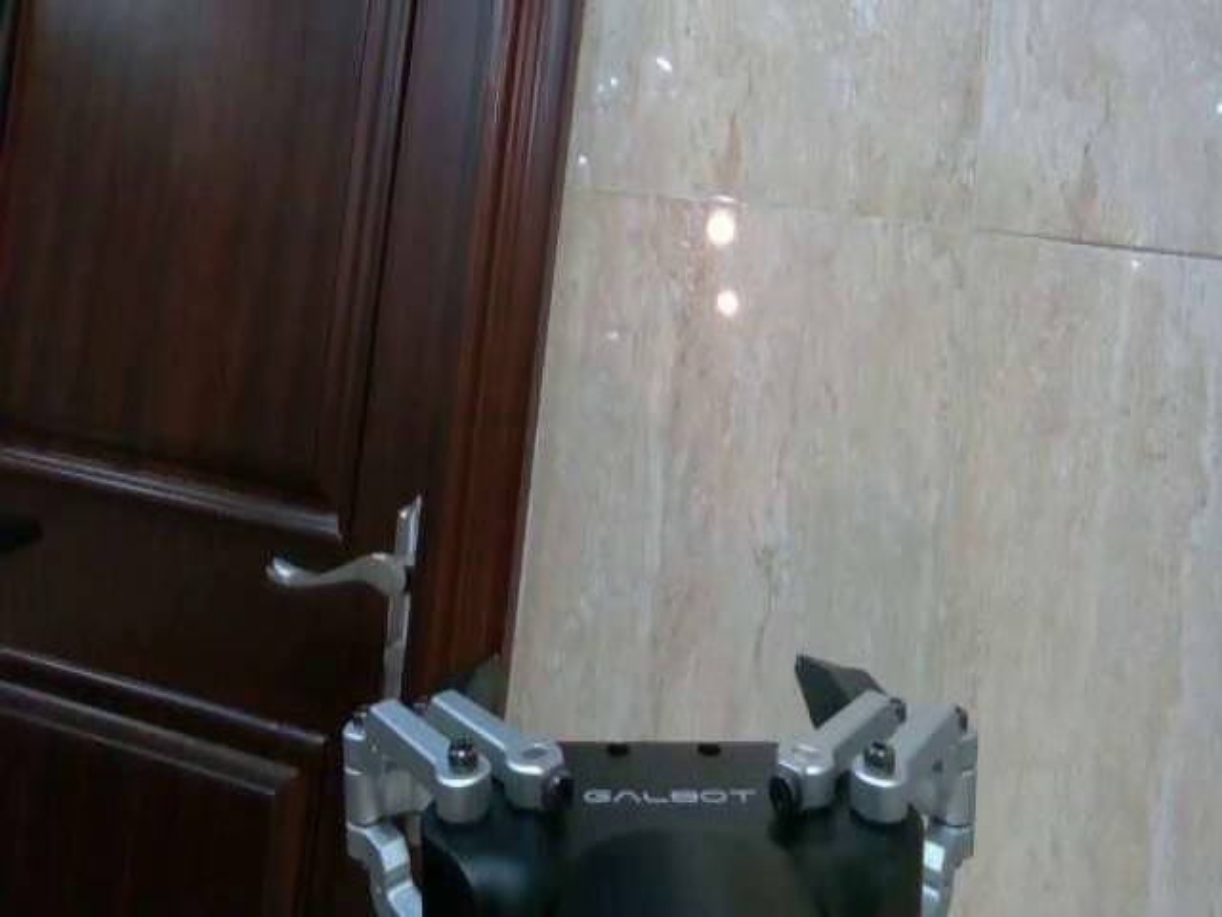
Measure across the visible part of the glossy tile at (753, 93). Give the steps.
Physical size ≈ 24.1 cm
Endpoints: (579, 79), (979, 112)
Size in pixels = √((979 - 579)² + (112 - 79)²) = 401 px
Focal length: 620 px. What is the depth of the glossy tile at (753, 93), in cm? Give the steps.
Distance from the camera = focal length · physical size / size in pixels = 620 · 24.1 / 401 = 37.3 cm
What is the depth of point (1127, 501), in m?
0.331
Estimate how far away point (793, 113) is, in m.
0.375
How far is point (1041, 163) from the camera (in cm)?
34.8
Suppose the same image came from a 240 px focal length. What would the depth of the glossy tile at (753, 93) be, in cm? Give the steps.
Distance from the camera = focal length · physical size / size in pixels = 240 · 24.1 / 401 = 14.4 cm
